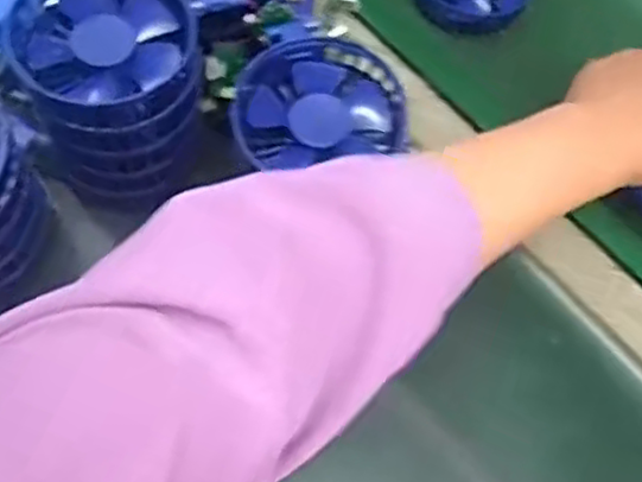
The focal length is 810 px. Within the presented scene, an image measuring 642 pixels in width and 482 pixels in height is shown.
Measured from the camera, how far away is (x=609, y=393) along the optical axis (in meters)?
0.461

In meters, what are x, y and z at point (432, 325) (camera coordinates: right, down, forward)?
(0.046, 0.034, 0.337)

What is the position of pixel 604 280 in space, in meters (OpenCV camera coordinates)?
(0.173, 0.023, 0.493)

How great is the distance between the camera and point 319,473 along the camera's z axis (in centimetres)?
44.3

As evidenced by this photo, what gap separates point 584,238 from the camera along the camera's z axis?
497 millimetres

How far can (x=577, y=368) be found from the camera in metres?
0.466

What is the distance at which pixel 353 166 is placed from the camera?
1.063ft

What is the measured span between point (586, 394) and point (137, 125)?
11.41 inches

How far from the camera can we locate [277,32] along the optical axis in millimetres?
427

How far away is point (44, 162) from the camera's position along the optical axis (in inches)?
18.21

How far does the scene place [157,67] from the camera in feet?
1.290

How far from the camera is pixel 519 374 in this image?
0.470m

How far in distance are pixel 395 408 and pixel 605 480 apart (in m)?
0.122

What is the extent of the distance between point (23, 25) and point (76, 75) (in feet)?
0.123

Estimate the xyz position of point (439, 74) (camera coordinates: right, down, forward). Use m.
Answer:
(0.082, -0.115, 0.545)

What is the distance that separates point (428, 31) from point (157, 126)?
0.236 meters
